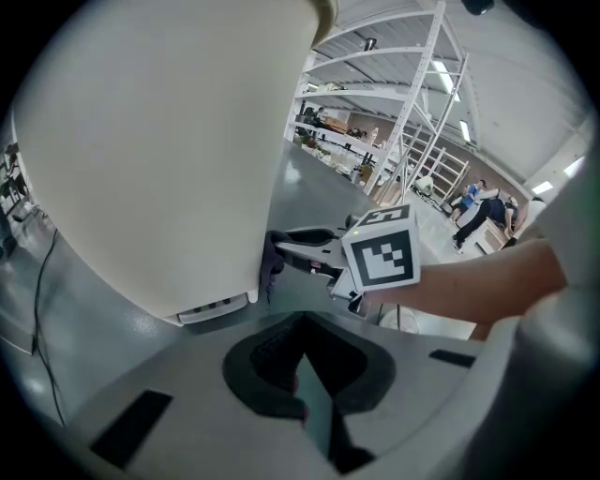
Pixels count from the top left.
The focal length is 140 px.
What's the distance to pixel [377, 205] from the camera position? Report lengths in inches. Round it.
Answer: around 33 in
Can you tell how far the cloth at [273, 263] is from the camera? Report lengths in inches. Round it.
Answer: around 9 in
Nearer to camera: pixel [350, 253], or pixel [398, 137]?
Answer: pixel [350, 253]
what is distance of pixel [378, 254] to the camera
Report lengths in inches. Round it.
Answer: around 5 in
What's the distance to pixel [328, 230] from the camera position? Report lengths in inches. Round it.
Answer: around 9 in
Based on this photo, what's the distance between the cloth at [273, 263] and pixel [328, 230]? Report lengths in inches. Round it.
Answer: around 4 in
When you look at this picture and think about how far things are from the camera, which would you say is nearer, pixel [394, 196] or pixel [300, 124]?
Answer: pixel [394, 196]
